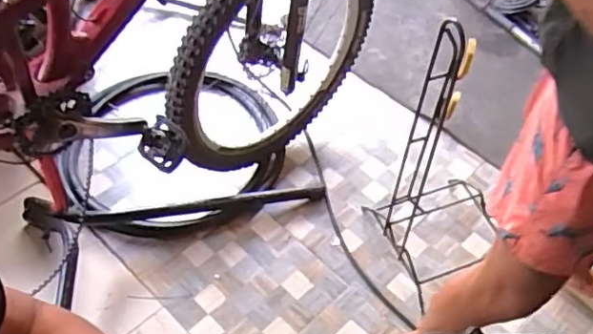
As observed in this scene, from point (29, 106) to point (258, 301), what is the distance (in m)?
0.85

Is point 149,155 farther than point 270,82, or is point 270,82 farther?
point 270,82

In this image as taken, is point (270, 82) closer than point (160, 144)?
No

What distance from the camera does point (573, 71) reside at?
784 mm

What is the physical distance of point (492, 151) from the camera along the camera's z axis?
1.98 meters

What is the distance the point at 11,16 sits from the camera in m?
0.85

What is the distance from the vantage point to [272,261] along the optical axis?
1669mm

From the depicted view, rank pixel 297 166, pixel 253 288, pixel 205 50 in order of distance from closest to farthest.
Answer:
pixel 205 50 → pixel 253 288 → pixel 297 166

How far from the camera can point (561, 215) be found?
33.69 inches

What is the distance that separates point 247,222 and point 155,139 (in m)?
0.66

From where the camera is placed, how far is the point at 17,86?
3.192 ft

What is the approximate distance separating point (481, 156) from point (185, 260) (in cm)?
100.7

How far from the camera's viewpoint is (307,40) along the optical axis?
2099mm

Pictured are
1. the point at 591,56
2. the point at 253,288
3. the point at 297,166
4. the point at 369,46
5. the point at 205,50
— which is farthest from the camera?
the point at 369,46

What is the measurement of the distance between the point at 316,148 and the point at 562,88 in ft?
3.95

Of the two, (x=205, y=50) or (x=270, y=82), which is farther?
(x=270, y=82)

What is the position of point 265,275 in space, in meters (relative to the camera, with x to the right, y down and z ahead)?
(-0.084, 0.296, 1.637)

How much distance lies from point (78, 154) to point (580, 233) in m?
1.43

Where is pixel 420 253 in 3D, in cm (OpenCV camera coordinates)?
(35.8, 24.9, 171.5)

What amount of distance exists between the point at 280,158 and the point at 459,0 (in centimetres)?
106.6

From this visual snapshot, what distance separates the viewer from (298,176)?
185.7 cm

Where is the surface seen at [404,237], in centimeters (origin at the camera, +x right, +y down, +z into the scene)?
(30.2, 19.6, 166.7)

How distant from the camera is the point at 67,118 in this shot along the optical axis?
99.4 centimetres
